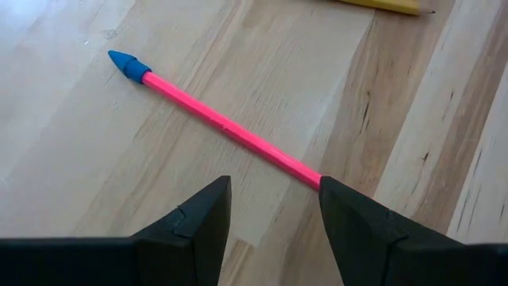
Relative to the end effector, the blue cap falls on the left.
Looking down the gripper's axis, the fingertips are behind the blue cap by 5 cm.
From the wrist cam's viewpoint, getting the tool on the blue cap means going up.
